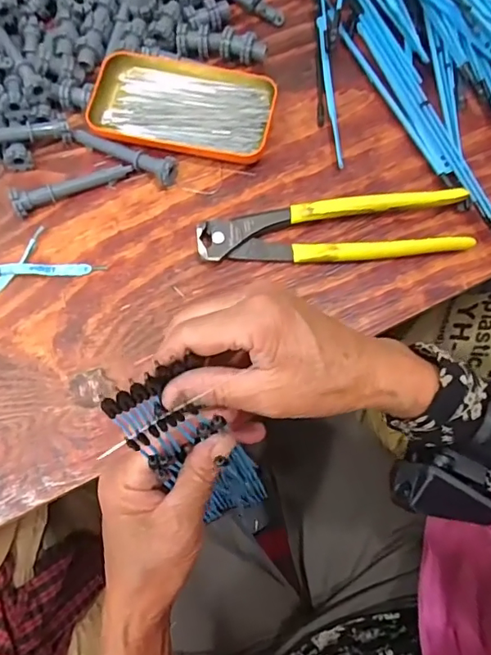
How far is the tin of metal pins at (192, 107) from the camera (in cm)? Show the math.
Edges: (93, 88), (272, 121)
True size ~ 14.8 cm
Size in the image = sqrt((272 - 93)**2 + (121 - 88)**2) = 182 px
Focal length ~ 500 px
Distance = focal length * true size / size in the image = 500 * 14.8 / 182 = 40.7 cm
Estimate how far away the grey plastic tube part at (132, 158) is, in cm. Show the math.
Edges: (75, 129), (174, 180)
True size ~ 8.8 cm
Size in the image = sqrt((174 - 75)**2 + (180 - 129)**2) = 111 px
Distance = focal length * true size / size in the image = 500 * 8.8 / 111 = 39.6 cm
